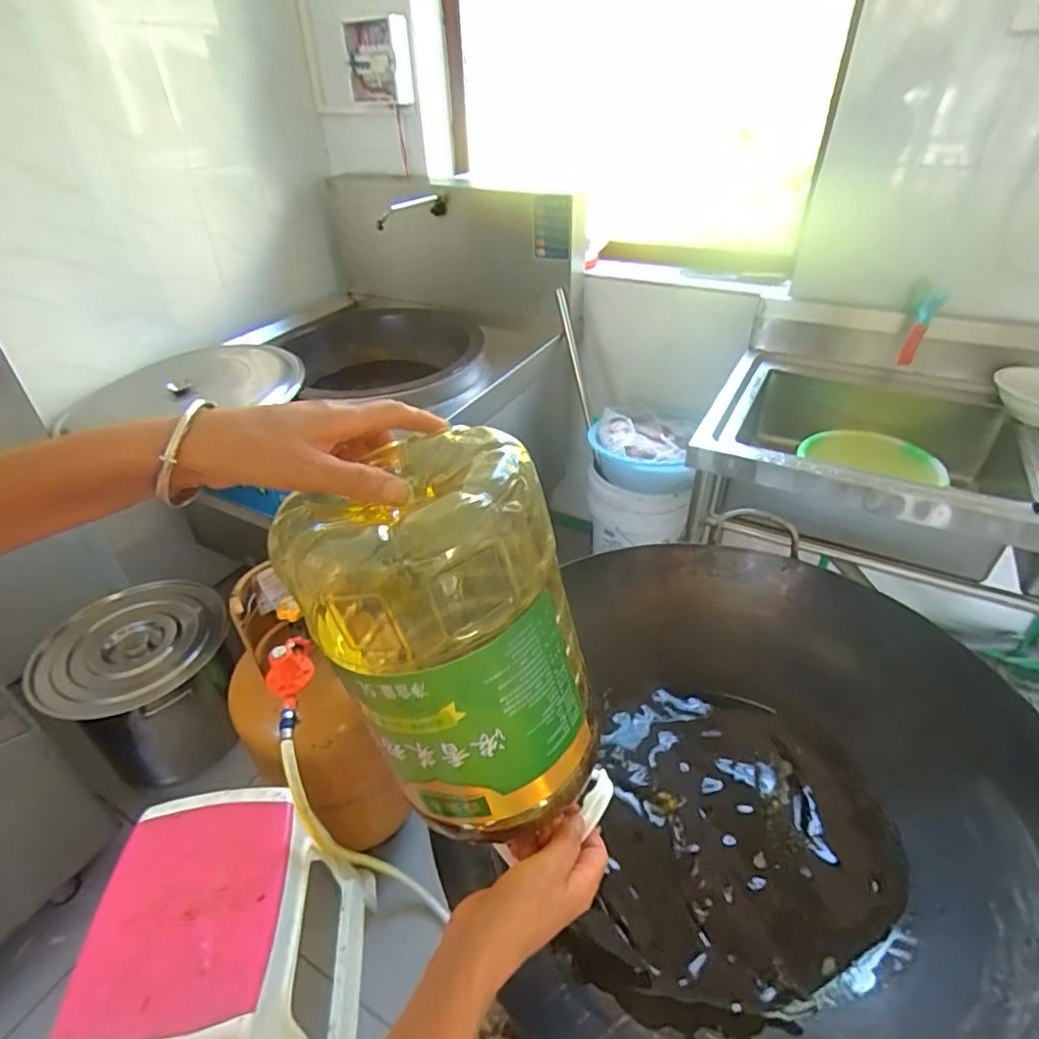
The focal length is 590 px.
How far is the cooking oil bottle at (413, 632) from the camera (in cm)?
38.3
